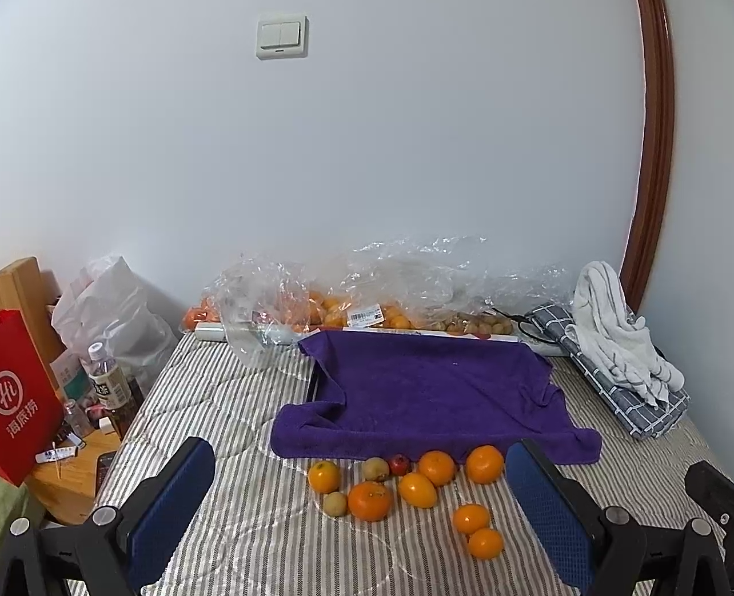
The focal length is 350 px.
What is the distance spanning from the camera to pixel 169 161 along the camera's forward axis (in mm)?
557

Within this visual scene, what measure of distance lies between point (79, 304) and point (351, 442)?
0.50 m

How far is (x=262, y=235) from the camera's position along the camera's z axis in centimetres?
63.3

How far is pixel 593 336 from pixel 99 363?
811 millimetres

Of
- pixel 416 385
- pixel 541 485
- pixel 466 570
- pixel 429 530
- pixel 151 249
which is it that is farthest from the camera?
pixel 151 249

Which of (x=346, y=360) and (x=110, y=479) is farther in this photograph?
(x=346, y=360)

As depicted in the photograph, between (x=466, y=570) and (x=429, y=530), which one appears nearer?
(x=466, y=570)

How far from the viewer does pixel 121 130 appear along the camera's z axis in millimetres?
515

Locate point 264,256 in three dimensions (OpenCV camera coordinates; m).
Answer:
(-0.179, -0.075, 0.600)

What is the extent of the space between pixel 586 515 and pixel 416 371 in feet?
1.46

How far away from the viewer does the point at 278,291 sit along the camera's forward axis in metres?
0.57

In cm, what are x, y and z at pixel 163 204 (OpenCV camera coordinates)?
(-39.5, -19.5, 59.0)

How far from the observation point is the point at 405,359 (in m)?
0.52

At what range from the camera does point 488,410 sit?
429 mm

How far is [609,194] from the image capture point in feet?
2.04

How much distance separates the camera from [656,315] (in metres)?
0.61

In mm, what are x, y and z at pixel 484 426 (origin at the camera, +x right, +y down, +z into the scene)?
(149, 158, 404)

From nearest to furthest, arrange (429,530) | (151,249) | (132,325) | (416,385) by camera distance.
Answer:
(429,530)
(416,385)
(132,325)
(151,249)

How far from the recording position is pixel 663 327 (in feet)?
1.91

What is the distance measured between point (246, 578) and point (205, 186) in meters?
0.61

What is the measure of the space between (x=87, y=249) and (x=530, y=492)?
2.870 feet

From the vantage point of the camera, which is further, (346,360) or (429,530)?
(346,360)

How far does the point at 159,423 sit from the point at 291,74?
58.5 centimetres
